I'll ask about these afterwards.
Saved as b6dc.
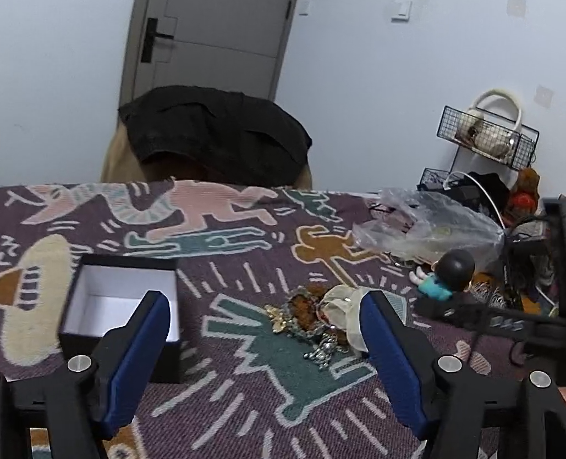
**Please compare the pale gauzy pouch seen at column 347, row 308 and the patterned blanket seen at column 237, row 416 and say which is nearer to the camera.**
That would be the patterned blanket.

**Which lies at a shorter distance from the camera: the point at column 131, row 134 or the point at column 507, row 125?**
the point at column 131, row 134

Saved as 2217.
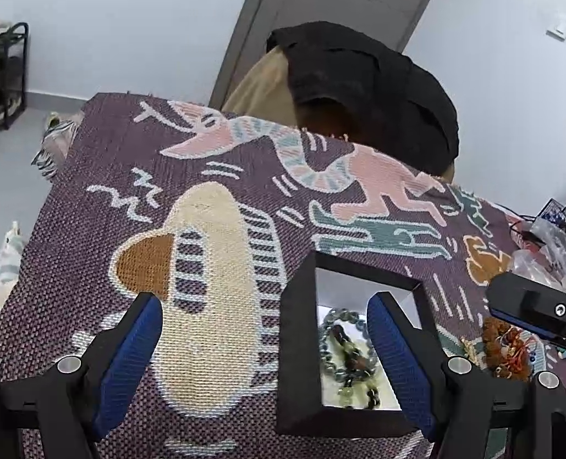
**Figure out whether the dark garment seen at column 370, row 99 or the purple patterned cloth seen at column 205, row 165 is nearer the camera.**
The purple patterned cloth, by the look of it.

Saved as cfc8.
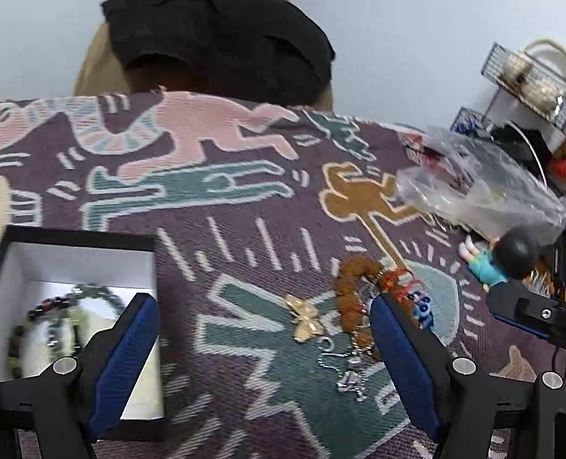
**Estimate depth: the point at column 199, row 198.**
Its depth is about 327 mm.

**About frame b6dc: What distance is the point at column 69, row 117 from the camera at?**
Estimated at 1410 mm.

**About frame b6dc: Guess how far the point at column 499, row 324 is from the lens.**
Around 189 mm.

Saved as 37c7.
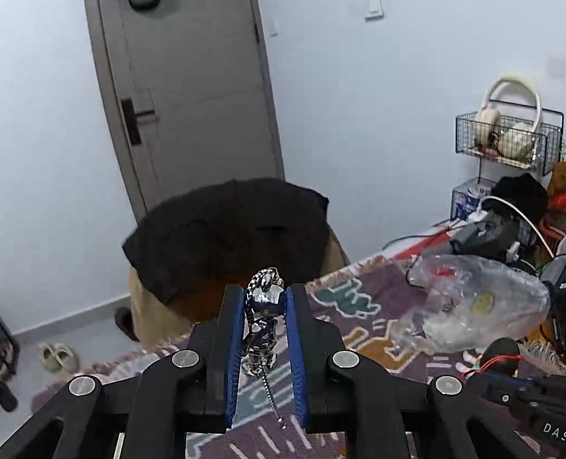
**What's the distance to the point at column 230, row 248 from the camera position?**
About 775 mm from the camera.

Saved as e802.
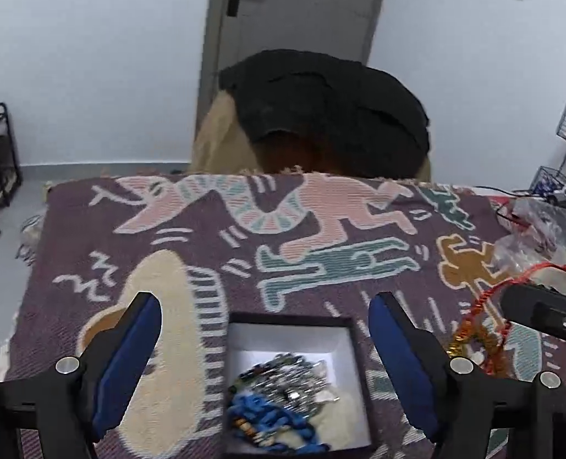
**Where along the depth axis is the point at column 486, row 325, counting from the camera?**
Maybe 370 mm.

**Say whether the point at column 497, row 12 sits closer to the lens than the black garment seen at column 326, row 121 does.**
No.

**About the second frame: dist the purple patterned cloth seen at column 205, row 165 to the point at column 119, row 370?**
It comes to 304 mm.

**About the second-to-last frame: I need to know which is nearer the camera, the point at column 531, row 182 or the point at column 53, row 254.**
The point at column 531, row 182 is nearer the lens.

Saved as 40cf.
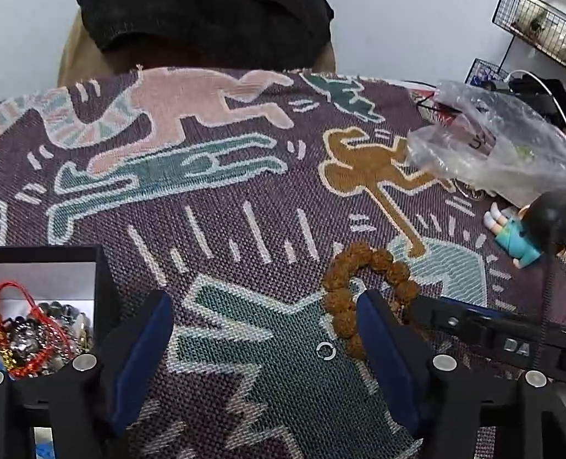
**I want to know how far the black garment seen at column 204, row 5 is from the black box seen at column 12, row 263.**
Just about 533 mm.

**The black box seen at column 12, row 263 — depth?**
It's 149 mm away.

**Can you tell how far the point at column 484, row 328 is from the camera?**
142 mm or so.

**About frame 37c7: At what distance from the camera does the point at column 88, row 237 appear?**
About 1565 mm from the camera.

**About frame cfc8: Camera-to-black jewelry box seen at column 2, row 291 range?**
150 mm.

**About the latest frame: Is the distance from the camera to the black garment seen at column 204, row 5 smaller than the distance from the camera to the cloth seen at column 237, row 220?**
No.

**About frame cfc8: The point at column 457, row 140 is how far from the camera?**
Estimated at 489 mm.

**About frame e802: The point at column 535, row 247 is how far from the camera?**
Approximately 462 mm.

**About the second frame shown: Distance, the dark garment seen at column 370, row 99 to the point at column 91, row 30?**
It comes to 1386 mm.

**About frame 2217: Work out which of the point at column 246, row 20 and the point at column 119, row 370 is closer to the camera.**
Pretty sure it's the point at column 119, row 370.

